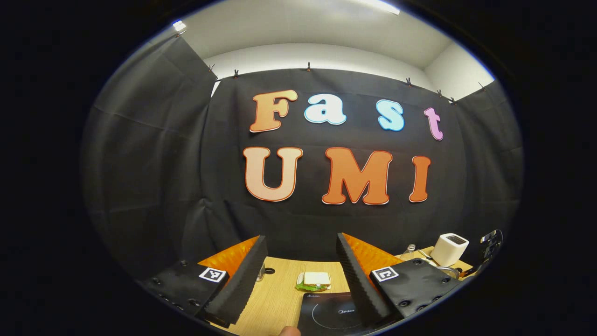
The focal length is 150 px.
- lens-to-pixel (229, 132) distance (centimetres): 80.1
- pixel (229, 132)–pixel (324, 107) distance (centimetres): 57.6
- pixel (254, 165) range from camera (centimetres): 74.7
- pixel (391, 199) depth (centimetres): 64.0
